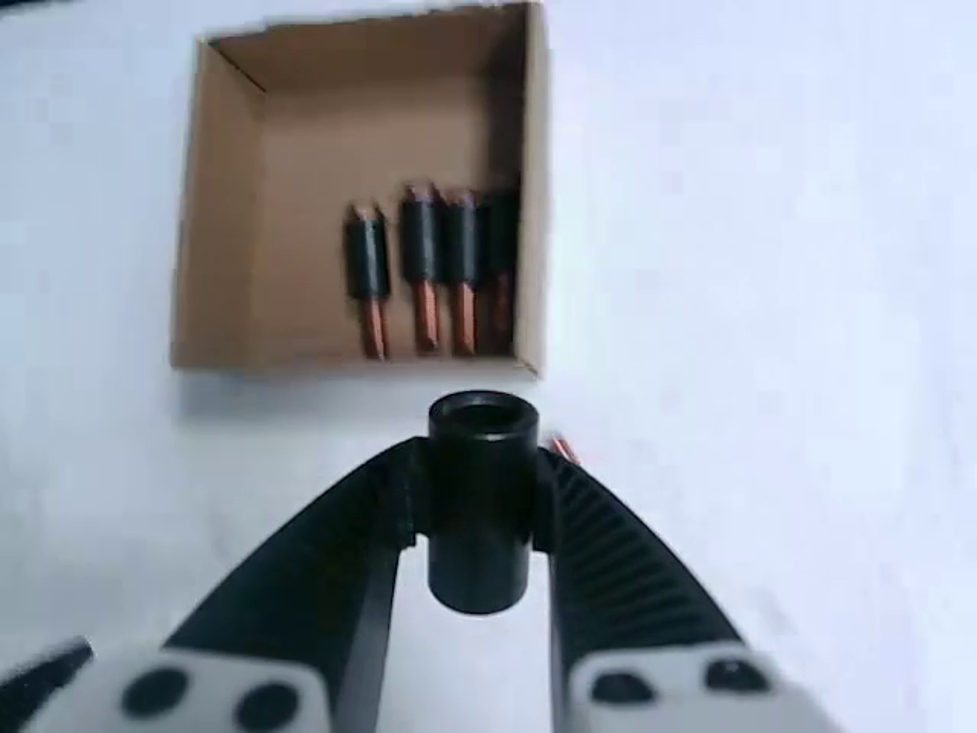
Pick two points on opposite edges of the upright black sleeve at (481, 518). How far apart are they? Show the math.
Physical size ≈ 4.4 cm
Edges: (481, 391), (481, 614)
Size in pixels = 614 − 391 = 223 px
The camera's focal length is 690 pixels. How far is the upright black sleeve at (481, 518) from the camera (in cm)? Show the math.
Depth = focal length × physical size ÷ size in pixels = 690 × 4.4 ÷ 223 = 13.6 cm
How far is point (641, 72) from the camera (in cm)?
31.4
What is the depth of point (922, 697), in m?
0.27
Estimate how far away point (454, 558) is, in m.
0.13
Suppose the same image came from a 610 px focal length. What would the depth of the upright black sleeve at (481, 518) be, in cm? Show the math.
Depth = focal length × physical size ÷ size in pixels = 610 × 4.4 ÷ 223 = 12.0 cm
